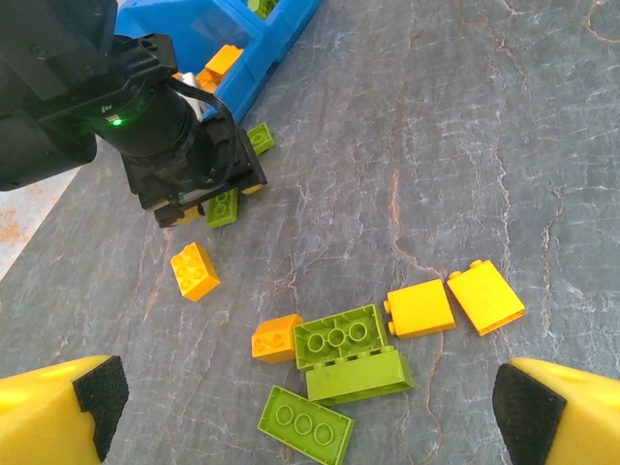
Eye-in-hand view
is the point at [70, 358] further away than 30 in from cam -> No
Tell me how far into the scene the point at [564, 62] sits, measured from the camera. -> Approximately 0.315 m
